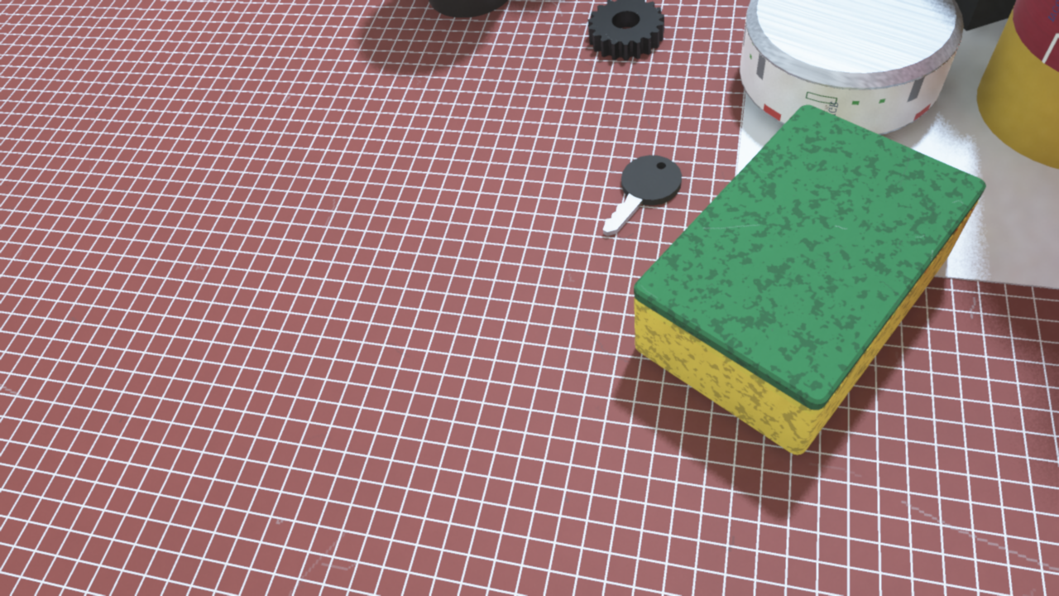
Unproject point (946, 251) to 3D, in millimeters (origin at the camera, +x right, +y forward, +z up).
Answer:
(144, 268, 16)

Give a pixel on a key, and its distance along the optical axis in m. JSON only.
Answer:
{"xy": [644, 188], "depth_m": 0.322}

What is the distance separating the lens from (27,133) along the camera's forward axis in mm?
399

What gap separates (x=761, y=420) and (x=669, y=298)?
50 mm

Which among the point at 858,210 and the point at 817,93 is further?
the point at 817,93

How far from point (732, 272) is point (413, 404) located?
0.122 m

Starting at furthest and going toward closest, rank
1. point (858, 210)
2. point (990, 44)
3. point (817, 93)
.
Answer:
point (990, 44) > point (817, 93) > point (858, 210)

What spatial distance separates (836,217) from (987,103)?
120 millimetres

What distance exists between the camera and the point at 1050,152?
0.990 feet

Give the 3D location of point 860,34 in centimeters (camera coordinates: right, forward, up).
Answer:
(13.2, 31.1, 10.5)

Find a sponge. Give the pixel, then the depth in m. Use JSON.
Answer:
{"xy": [801, 271], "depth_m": 0.246}

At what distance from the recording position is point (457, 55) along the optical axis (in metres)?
0.391

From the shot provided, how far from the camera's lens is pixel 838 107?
0.309 m

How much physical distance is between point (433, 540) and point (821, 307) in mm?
144

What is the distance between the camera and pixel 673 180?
322mm

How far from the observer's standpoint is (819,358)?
0.749 feet

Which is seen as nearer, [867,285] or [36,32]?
[867,285]

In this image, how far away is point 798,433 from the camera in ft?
0.787

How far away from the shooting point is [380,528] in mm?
259
